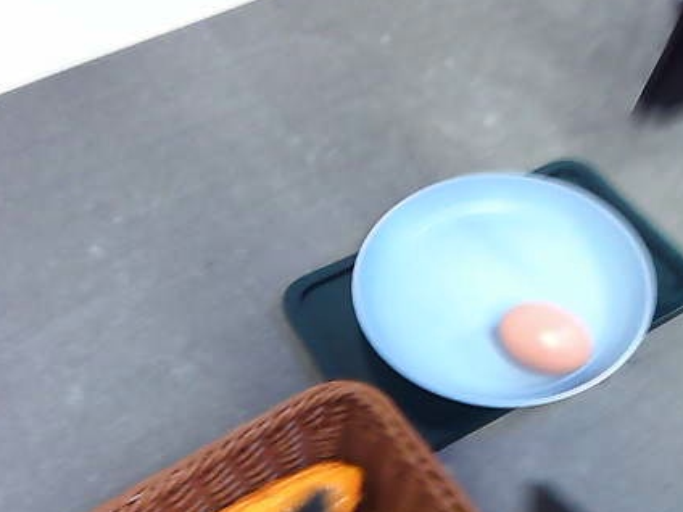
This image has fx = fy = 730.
Based on the image, is the egg near (542, 335) more than 2 centimeters across?
yep
Which lateral direction should the egg near (542, 335) be displaced in so that it is horizontally centred in the frame, the camera remaining stationary?
left
